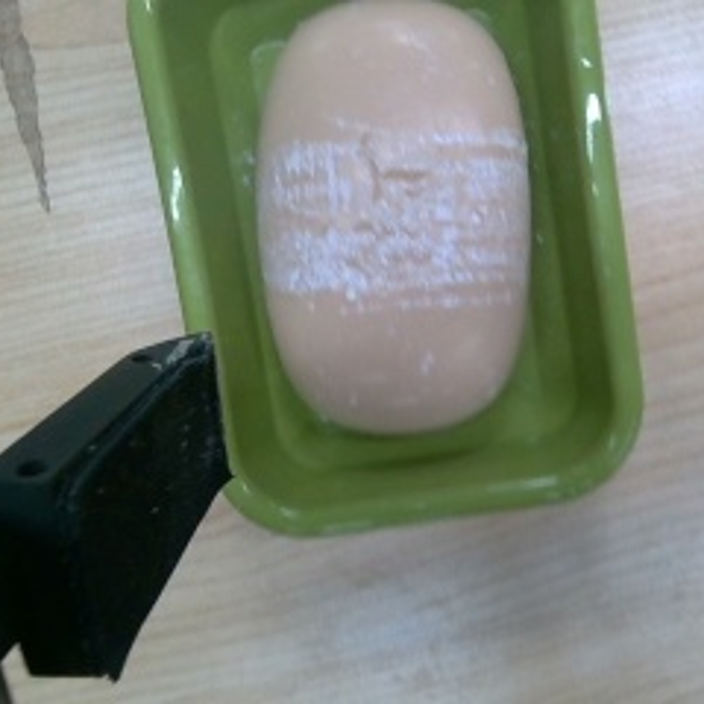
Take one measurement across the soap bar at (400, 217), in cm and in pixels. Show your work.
Physical size: about 5.6 cm
Edges: (259, 217), (529, 217)
Apparent size = 529 - 259 = 270 px
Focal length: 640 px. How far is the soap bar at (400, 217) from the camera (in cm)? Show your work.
Distance from the camera = focal length * physical size / apparent size = 640 * 5.6 / 270 = 13.3 cm
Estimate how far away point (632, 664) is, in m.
0.174
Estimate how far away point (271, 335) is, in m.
0.155
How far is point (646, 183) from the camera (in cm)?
16.2
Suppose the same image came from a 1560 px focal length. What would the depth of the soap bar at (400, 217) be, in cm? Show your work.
Distance from the camera = focal length * physical size / apparent size = 1560 * 5.6 / 270 = 32.4 cm
